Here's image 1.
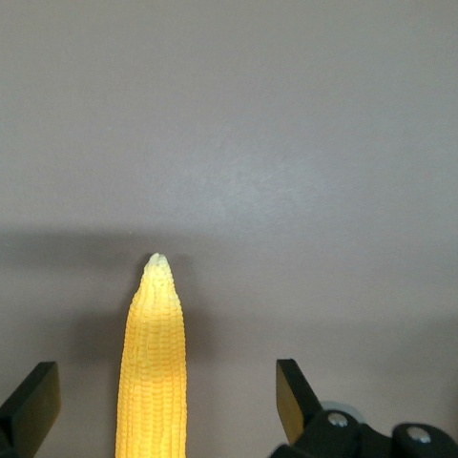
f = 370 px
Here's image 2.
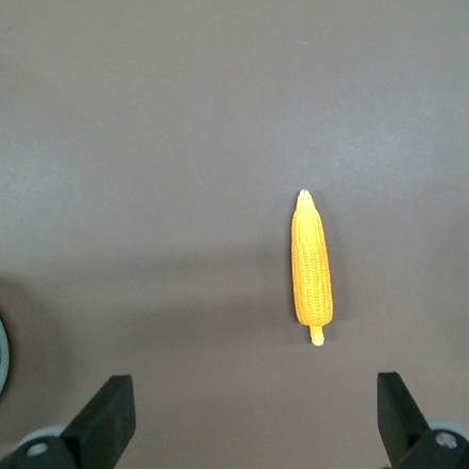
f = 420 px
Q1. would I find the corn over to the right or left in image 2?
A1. Right

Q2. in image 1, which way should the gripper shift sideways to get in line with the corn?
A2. Left

